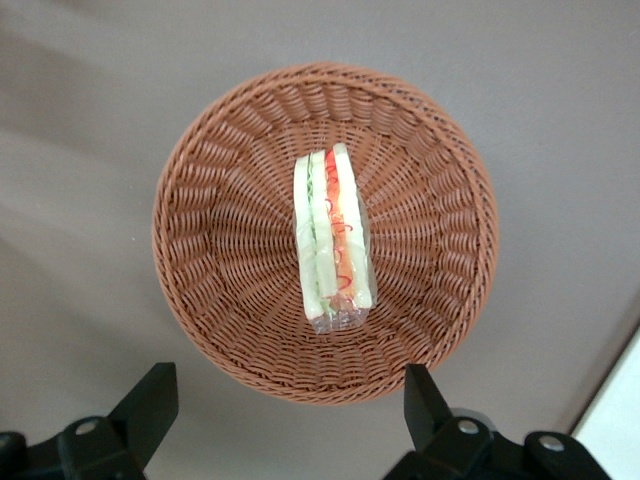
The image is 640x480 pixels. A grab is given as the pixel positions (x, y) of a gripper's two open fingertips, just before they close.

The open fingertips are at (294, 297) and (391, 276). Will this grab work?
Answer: Yes

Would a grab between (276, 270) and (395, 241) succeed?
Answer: Yes

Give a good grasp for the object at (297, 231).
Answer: [[281, 258], [386, 248]]

